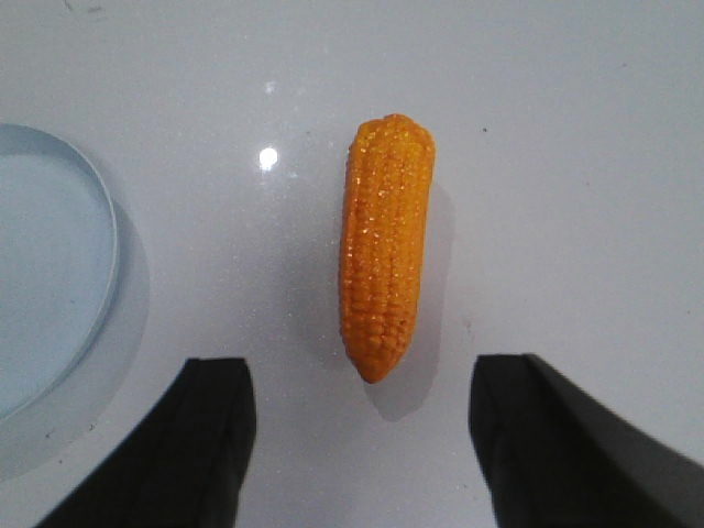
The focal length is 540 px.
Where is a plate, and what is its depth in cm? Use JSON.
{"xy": [57, 213], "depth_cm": 32.3}
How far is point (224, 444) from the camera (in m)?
0.090
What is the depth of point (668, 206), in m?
0.297
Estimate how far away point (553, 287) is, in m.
0.287
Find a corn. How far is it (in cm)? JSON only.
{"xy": [392, 151], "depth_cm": 27.1}
